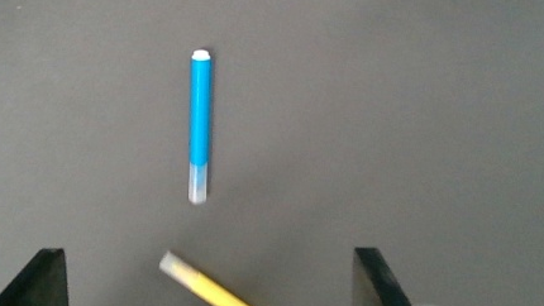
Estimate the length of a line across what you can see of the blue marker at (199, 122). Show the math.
Physical size ≈ 13.6 cm
Endpoints: (198, 202), (201, 50)
Size in pixels = √((201 − 198)² + (202 − 50)²) = 152 px
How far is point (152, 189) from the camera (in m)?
0.433
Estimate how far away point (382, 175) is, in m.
0.433
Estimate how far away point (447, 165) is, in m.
0.432
